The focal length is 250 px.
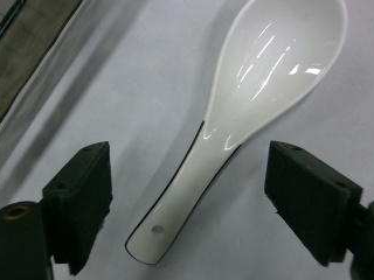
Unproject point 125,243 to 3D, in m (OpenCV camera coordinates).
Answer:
(-0.029, 0.048, 0.116)

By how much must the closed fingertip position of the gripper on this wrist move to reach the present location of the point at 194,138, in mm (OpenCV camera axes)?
(2, -8, 0)

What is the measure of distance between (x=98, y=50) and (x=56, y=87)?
0.087 ft

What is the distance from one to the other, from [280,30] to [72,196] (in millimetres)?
96

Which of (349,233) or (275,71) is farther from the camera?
(275,71)

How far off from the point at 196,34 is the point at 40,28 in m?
0.067

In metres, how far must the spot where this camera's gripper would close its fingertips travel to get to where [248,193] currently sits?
0.032

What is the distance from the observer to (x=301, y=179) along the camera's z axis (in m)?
0.078

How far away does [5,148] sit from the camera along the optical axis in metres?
0.114

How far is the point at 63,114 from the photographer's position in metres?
0.115

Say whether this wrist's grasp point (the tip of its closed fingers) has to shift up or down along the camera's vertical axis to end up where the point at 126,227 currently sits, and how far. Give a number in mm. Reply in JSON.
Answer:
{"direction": "down", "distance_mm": 34}

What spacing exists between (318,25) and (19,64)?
0.122 m

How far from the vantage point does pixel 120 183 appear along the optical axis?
0.116m

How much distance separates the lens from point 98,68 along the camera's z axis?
116 mm

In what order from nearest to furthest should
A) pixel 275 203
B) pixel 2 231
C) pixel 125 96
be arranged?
pixel 2 231, pixel 275 203, pixel 125 96

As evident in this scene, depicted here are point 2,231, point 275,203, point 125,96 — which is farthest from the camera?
point 125,96

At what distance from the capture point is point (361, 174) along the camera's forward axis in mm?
121

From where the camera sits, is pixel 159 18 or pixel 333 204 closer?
pixel 333 204

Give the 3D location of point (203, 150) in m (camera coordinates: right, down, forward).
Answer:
(0.007, 0.004, 0.114)

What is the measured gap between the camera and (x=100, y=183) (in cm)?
8.1

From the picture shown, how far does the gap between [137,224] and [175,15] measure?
99mm

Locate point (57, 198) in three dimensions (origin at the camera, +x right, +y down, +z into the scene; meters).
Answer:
(-0.032, 0.014, 0.060)

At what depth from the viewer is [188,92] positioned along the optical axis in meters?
0.118

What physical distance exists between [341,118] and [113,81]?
4.18 inches

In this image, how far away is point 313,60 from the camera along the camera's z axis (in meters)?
0.106

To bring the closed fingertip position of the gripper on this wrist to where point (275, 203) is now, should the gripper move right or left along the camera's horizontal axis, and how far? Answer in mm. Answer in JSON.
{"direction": "right", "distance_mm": 30}
